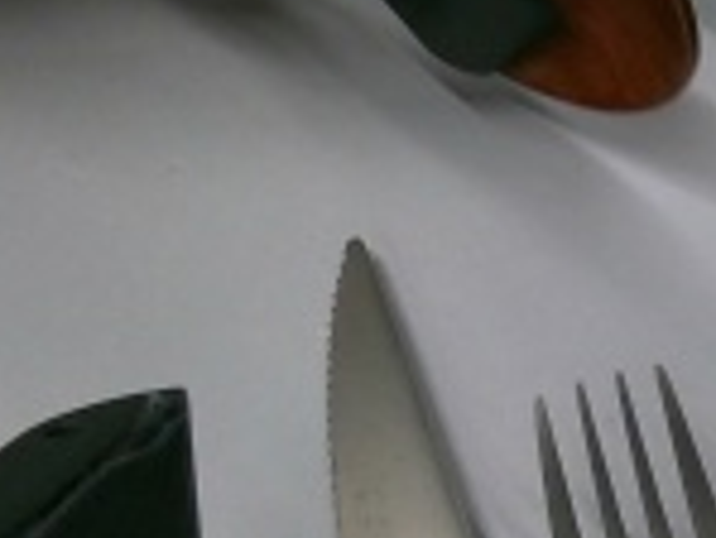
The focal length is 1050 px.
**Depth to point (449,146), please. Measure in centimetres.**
Depth: 20.0 cm.

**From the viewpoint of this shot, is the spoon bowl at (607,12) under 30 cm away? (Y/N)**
Y

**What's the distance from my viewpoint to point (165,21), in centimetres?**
25.0 cm.

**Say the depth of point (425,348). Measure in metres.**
Estimated at 0.168 m.

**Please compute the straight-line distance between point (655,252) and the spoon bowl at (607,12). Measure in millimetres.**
Close to 44 mm.

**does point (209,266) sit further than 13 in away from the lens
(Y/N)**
N

